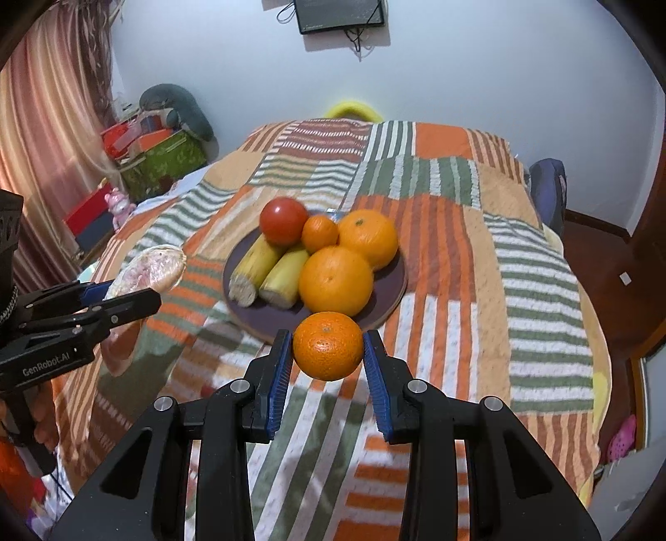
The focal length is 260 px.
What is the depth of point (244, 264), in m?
0.23
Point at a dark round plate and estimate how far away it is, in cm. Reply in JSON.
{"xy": [391, 286], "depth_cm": 24.2}
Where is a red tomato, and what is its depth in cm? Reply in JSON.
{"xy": [284, 220], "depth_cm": 23.1}
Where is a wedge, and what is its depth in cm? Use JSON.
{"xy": [155, 264], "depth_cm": 15.2}
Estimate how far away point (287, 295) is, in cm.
22.5
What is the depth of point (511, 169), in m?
0.37
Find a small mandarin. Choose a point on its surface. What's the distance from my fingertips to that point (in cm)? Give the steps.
Where the fingertips would meet: at (327, 347), depth ≈ 12.9 cm
Small mandarin: at (319, 233), depth ≈ 23.0 cm
Ahead = object depth − fingertip depth = 23.0 − 12.9 = 10.1 cm
Right of the fingertips ≈ -0.7 cm
Down from the fingertips ≈ -7.5 cm
Straight-line distance = √(ahead² + right² + down²) = √(10.1² + (-0.7)² + (-7.5)²) = 12.6 cm
